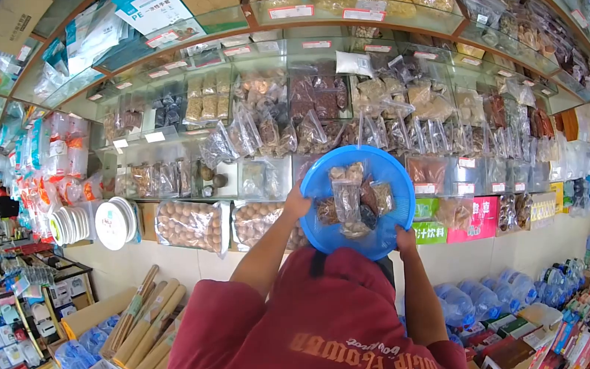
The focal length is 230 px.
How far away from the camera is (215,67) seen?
0.748 meters

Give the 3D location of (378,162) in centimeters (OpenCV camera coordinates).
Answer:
(26.8, -7.2, 69.9)

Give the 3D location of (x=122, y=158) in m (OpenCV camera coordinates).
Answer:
(-0.869, -0.135, 0.899)

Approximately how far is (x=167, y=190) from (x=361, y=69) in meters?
0.928

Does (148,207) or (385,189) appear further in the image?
(148,207)

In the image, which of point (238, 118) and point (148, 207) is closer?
point (238, 118)

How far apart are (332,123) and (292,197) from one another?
0.880 feet

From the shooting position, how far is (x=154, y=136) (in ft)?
2.440

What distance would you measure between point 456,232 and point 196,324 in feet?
3.172

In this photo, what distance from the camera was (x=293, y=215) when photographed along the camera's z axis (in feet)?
1.939

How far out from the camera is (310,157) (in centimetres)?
79.4

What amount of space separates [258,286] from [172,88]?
2.790ft

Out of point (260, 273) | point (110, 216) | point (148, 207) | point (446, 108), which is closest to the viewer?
point (260, 273)

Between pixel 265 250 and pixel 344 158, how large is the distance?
40.1 centimetres

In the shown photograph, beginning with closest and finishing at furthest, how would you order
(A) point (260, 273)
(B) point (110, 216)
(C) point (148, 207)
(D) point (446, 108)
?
(A) point (260, 273)
(D) point (446, 108)
(B) point (110, 216)
(C) point (148, 207)

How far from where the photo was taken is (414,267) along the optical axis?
0.500m

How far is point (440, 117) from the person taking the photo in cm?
64.5

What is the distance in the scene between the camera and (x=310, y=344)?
0.225m

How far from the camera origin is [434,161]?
75.2 cm

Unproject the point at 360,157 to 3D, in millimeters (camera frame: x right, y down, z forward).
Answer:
(210, -86, 712)

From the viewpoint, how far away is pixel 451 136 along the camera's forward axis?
0.625 metres

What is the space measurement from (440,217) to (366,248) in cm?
36.4

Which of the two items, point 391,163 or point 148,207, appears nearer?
point 391,163
